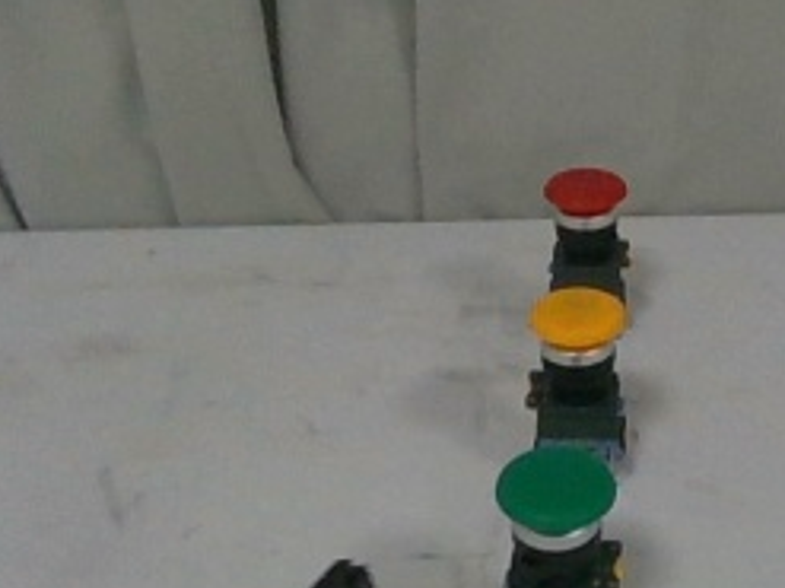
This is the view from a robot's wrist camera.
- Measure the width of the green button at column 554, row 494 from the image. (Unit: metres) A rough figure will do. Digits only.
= 0.04
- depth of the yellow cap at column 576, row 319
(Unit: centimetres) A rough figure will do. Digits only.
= 48
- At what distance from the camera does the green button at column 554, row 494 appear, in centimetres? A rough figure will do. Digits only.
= 39
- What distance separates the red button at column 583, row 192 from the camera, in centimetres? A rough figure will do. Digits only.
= 58
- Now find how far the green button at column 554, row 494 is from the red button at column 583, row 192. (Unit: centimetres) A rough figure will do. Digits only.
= 21
